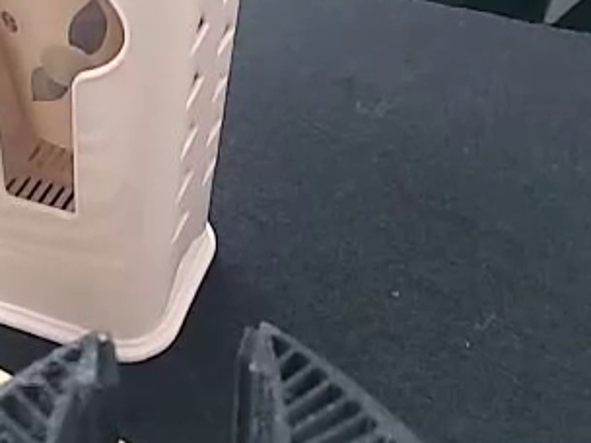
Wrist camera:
depth to the spot at (358, 57):
16 in.
the spot at (518, 30) vs the spot at (35, 177) nearer:
The spot at (35, 177).
the spot at (490, 356) distance from viewpoint:
12 in.
farthest of the spot at (304, 12) and the spot at (125, 138):
The spot at (304, 12).
